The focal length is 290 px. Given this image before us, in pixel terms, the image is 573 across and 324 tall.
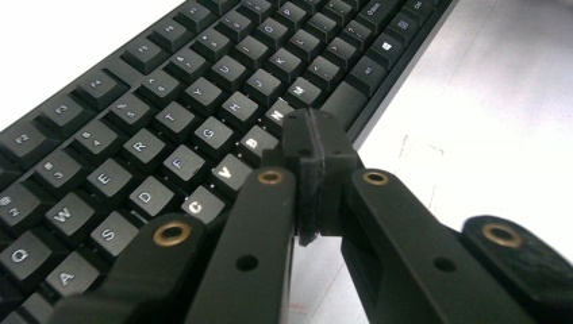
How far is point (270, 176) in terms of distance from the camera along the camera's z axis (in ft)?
0.264

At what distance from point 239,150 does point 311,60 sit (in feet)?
0.226

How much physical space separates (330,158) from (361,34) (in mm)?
117

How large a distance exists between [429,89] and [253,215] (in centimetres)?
16.5

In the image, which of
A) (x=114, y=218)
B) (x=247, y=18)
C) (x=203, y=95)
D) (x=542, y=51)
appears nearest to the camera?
(x=114, y=218)

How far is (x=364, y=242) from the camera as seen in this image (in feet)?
0.251

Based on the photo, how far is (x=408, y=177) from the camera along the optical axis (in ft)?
0.516

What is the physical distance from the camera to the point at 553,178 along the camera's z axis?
164 mm

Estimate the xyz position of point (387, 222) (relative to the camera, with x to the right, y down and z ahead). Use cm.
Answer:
(2.2, 1.3, 6.4)

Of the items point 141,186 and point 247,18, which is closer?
point 141,186

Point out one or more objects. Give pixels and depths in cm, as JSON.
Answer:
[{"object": "worktop", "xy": [507, 81], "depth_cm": 19.4}]

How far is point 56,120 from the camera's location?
128 millimetres

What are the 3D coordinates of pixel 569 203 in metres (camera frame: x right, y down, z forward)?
(0.154, 0.022, 0.159)

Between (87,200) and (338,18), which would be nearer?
(87,200)

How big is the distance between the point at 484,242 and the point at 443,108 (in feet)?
0.462

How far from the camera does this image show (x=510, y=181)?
0.161 metres

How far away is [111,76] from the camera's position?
14.5 centimetres

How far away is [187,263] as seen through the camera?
5.5cm
